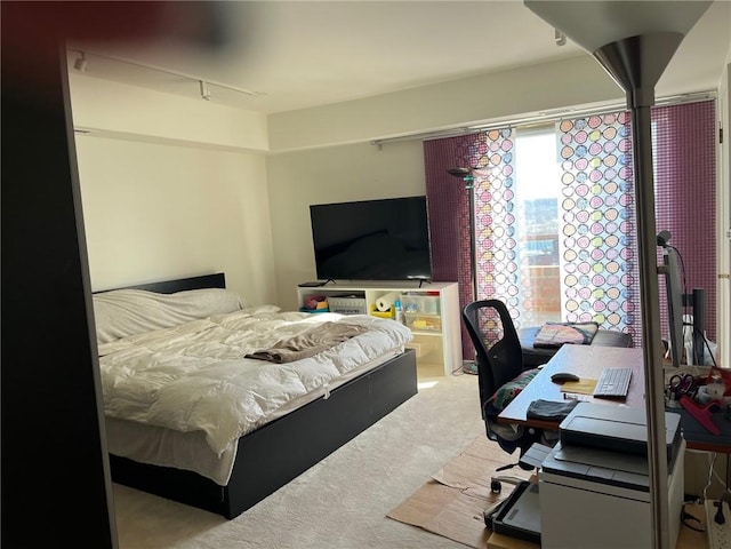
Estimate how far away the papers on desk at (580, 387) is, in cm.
209.8
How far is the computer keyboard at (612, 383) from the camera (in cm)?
204.5
